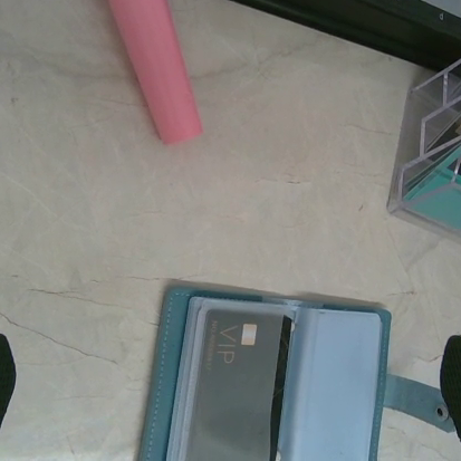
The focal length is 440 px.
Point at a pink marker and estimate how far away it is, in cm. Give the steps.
Location: (146, 31)
Edge pixels: (121, 37), (171, 18)
Size in pixels = √((171 − 121)² + (37 − 18)²) = 53 px
True size ≈ 2.6 cm
Depth = focal length × true size / size in pixels = 440 × 2.6 / 53 = 21.6 cm
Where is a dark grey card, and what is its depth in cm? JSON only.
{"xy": [232, 389], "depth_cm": 23.0}
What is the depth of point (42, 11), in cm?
21.0
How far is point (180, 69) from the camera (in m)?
0.214
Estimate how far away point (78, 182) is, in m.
0.212
